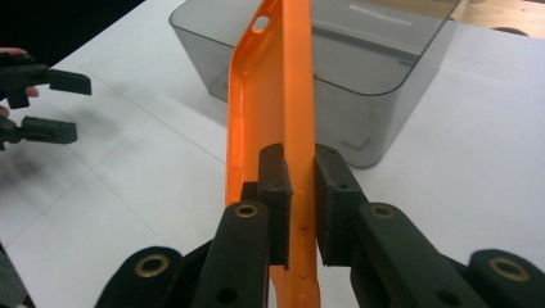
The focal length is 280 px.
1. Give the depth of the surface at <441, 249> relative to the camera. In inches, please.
approximately 8.2 inches
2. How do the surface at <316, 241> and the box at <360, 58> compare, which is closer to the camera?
the surface at <316, 241>
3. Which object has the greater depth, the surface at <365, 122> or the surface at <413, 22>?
the surface at <413, 22>
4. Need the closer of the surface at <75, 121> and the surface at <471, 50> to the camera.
the surface at <471, 50>
